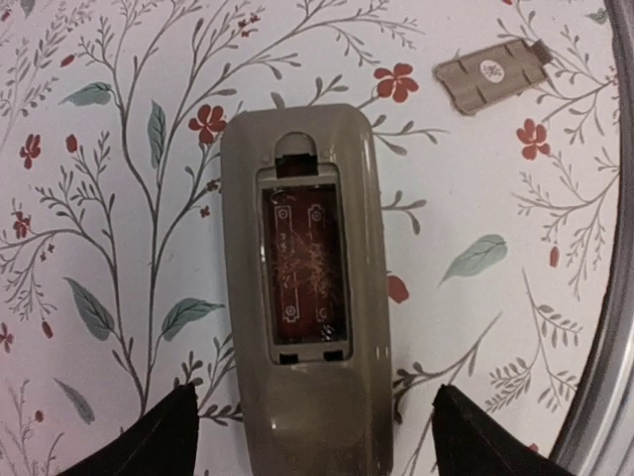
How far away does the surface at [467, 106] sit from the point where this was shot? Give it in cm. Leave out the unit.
11.8
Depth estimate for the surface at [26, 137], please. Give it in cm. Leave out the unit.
12.0
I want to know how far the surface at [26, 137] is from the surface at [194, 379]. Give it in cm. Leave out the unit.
14.1
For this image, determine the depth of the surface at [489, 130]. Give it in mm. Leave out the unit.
118
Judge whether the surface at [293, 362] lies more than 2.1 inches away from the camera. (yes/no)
Yes
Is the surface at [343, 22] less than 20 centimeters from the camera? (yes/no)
Yes
